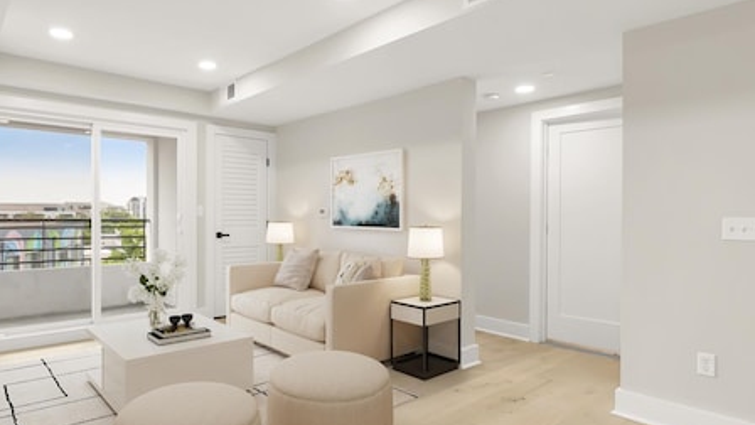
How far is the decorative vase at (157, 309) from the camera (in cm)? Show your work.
Opposite edges: (157, 290), (156, 328)
Real size ≈ 25.7 cm
Apparent size = √((157 − 156)² + (328 − 290)²) = 38 px
Focal length ≈ 480 px
Distance = focal length × real size / apparent size = 480 × 25.7 / 38 = 324.6 cm
